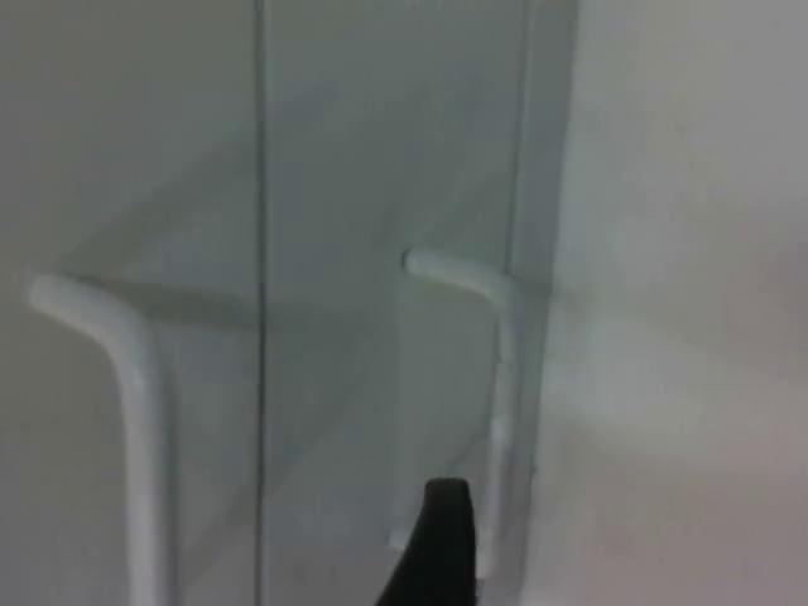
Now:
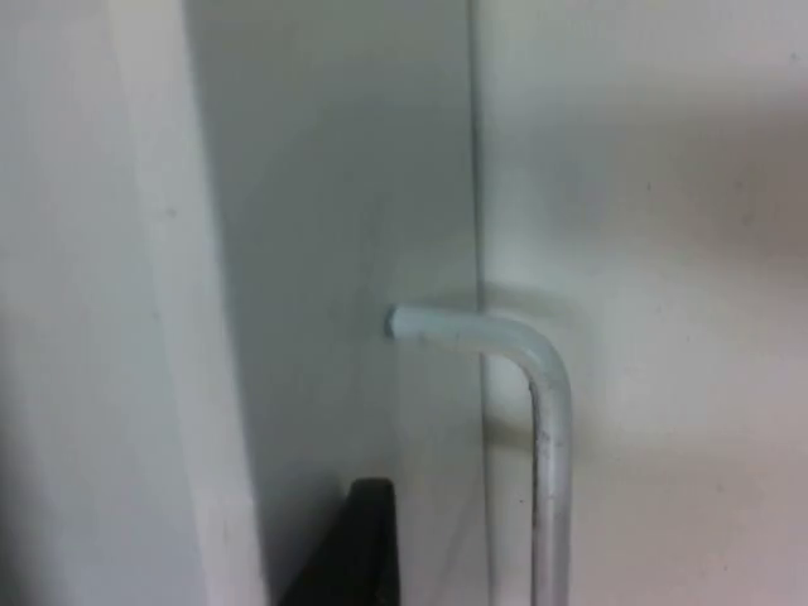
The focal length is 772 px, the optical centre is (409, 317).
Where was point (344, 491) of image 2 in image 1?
moved
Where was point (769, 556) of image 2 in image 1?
out of view
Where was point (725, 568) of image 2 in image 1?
out of view
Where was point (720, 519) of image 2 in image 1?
out of view
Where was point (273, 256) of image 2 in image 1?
out of view
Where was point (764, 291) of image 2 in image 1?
out of view
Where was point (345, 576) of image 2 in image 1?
on the gripper
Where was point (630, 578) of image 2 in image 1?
out of view
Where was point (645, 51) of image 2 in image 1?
out of view
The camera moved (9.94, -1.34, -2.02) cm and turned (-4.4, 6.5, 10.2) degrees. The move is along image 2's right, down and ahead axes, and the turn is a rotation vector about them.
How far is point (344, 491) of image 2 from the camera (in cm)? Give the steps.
Match in image 1: it moved, so can't triangulate
Estimated depth ≈ 11.5 cm
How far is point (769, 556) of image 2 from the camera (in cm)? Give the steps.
Match in image 1: out of view, so can't triangulate
Estimated depth ≈ 14.4 cm
